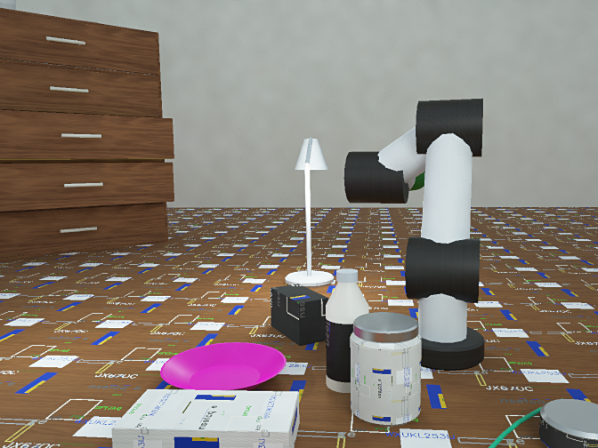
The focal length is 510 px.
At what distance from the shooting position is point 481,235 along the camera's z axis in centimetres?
211.5

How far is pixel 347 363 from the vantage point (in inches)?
26.91

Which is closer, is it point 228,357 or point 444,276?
point 444,276

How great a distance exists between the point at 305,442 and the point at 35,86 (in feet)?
5.315

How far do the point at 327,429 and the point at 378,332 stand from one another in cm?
13.1

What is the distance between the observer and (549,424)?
530mm

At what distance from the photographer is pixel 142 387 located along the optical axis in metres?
0.729

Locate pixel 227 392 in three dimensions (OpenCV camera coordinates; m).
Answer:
(-0.085, 0.201, 0.611)

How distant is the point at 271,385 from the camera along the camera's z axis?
0.721 meters

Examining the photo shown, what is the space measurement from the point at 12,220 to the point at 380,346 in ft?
5.103

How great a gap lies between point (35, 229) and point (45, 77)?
0.512 m

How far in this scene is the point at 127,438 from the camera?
1.763ft

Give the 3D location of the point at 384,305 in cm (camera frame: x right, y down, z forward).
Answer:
(18.8, 17.8, 110.4)

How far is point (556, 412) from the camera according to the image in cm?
54.8

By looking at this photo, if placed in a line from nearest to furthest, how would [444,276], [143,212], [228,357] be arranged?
[444,276] < [228,357] < [143,212]

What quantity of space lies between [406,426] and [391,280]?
2.467 feet

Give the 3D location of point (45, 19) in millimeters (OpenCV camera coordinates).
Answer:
(-838, -681, 1737)

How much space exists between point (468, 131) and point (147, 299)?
807 millimetres

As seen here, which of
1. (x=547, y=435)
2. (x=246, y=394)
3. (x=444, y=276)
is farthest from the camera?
(x=444, y=276)

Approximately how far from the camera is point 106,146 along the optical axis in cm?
177.1

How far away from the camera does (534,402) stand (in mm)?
644

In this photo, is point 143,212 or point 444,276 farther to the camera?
point 143,212
